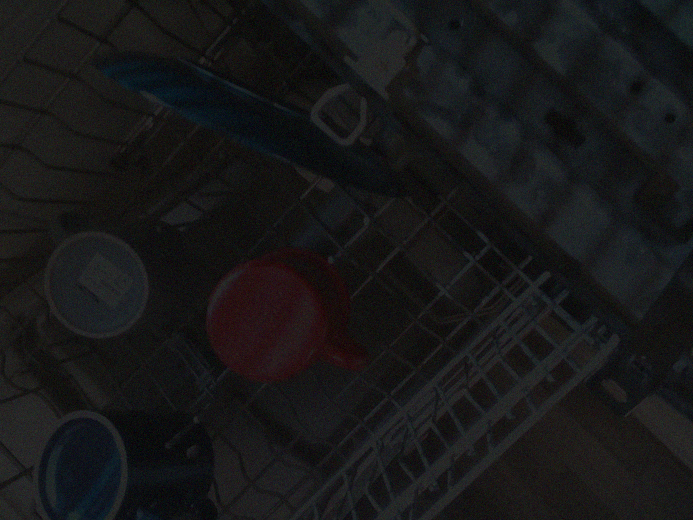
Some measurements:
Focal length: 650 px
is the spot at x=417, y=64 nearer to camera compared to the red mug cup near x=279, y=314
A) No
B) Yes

B

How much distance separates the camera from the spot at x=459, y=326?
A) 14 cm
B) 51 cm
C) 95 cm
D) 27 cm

B

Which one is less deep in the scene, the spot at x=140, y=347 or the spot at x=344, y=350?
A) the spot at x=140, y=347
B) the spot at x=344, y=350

B

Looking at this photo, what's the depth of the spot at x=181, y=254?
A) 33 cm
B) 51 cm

B

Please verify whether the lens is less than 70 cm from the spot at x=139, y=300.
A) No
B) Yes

B

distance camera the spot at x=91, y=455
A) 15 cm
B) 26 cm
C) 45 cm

C

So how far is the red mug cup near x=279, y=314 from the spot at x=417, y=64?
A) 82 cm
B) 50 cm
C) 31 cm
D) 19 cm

D

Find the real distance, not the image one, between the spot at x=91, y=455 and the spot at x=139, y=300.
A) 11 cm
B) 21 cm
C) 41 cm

A

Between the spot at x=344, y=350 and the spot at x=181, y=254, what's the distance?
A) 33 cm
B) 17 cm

B

